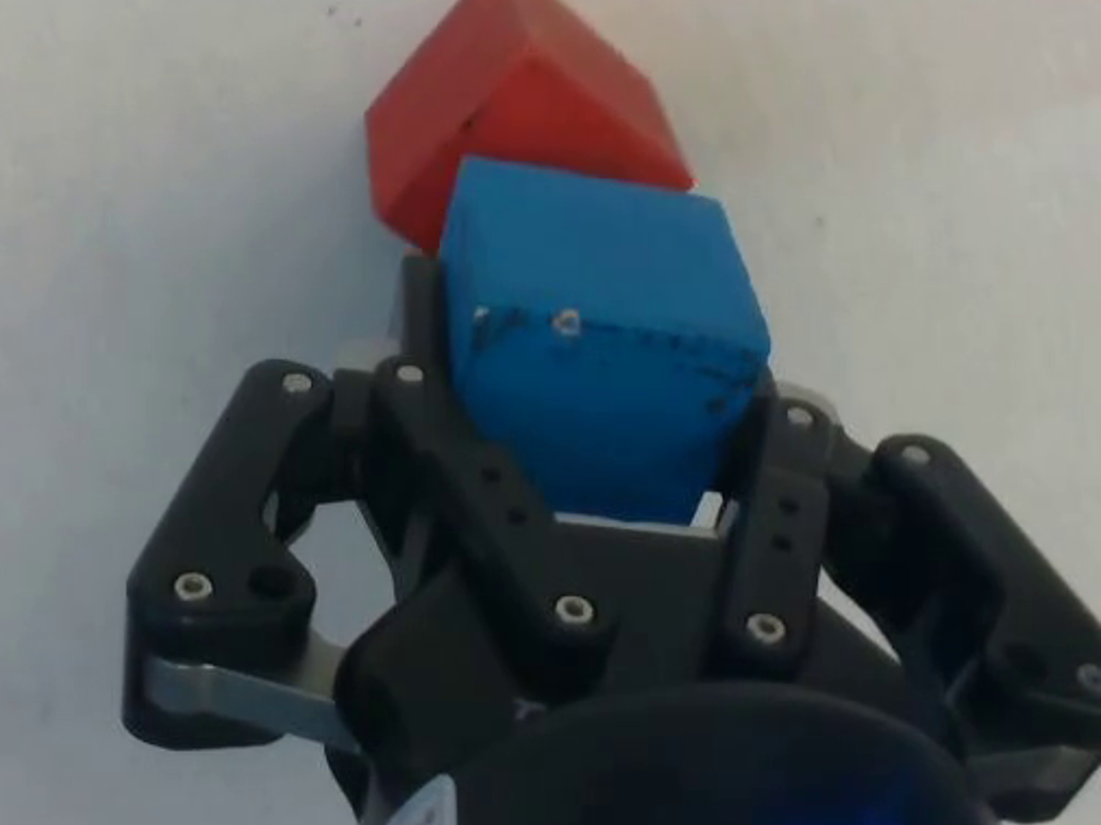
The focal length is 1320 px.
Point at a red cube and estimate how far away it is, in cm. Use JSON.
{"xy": [516, 99], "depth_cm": 26.4}
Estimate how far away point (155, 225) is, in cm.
33.6
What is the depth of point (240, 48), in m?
0.31
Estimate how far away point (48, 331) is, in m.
0.35
